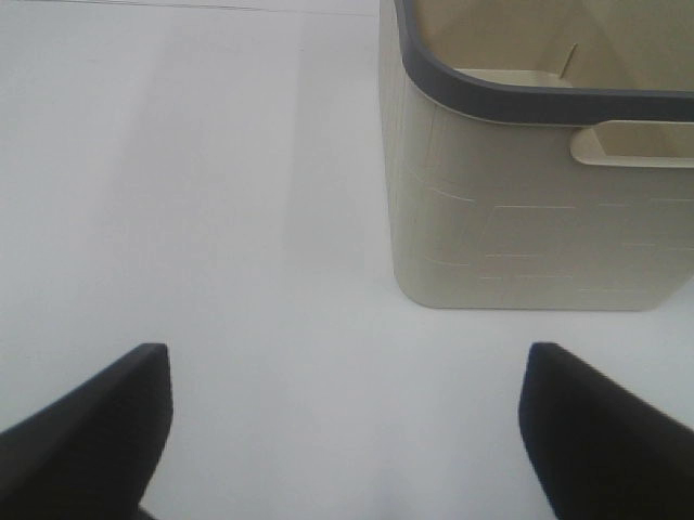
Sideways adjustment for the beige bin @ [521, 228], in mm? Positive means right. 109
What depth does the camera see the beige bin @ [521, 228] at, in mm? 328
